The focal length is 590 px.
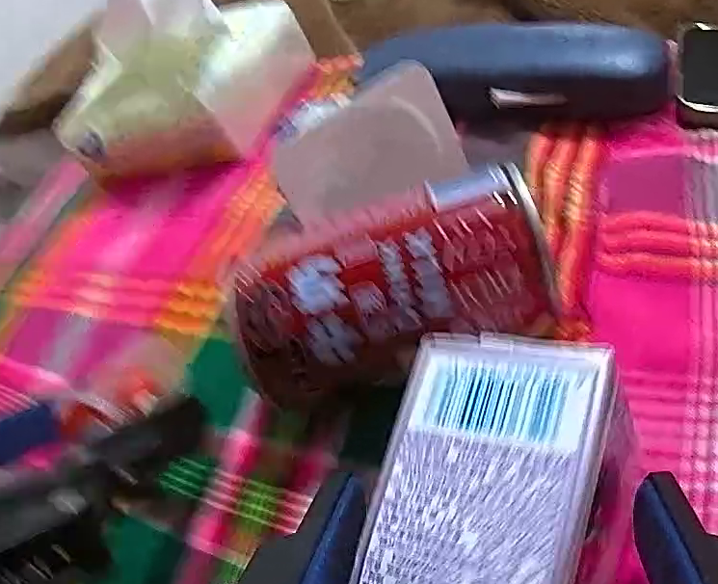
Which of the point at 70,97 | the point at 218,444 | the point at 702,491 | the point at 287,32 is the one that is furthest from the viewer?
the point at 70,97

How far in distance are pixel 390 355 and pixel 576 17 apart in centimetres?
32.3

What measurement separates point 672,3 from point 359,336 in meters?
0.365

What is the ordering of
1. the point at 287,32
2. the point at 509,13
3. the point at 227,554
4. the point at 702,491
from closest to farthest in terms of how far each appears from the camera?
1. the point at 702,491
2. the point at 227,554
3. the point at 287,32
4. the point at 509,13

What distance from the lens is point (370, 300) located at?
0.147m

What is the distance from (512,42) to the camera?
0.244 metres

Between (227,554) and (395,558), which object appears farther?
(227,554)

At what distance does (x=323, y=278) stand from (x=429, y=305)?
0.028 metres

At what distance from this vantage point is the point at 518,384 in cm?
9.6

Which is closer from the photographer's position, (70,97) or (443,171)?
(443,171)

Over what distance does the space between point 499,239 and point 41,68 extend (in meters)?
0.772

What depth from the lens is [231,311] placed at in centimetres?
15.7

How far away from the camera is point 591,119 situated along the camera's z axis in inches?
8.86

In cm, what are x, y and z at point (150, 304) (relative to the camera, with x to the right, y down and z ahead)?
(-9.3, 0.4, 25.3)

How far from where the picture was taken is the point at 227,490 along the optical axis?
17.7 centimetres

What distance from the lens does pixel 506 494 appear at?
8.6 cm

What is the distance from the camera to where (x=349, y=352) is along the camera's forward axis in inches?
5.91

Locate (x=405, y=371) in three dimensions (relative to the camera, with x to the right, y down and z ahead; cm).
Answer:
(1.2, 2.1, 15.5)

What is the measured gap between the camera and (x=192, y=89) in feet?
0.916

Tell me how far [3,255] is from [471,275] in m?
0.354

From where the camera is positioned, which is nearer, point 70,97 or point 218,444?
point 218,444

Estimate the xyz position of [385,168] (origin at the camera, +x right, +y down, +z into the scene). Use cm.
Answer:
(0.8, -4.1, 19.6)

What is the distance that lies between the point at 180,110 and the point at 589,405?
0.850 ft
